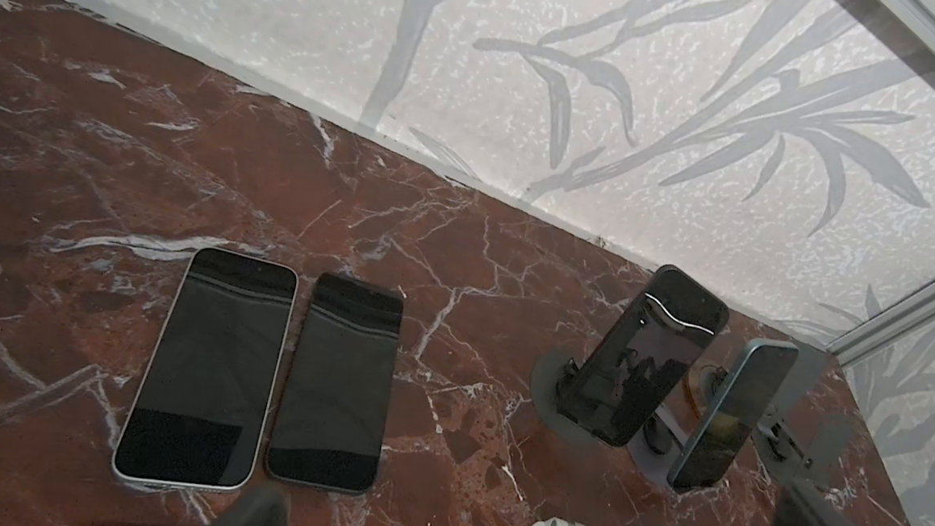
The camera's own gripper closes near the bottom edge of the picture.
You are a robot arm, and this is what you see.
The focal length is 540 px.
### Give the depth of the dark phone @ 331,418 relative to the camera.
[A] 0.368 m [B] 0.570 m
A

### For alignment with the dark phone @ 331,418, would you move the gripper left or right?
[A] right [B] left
B

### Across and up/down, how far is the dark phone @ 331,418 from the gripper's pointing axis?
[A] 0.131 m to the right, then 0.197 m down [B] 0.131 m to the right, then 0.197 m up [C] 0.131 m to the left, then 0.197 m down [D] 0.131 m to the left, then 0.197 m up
C

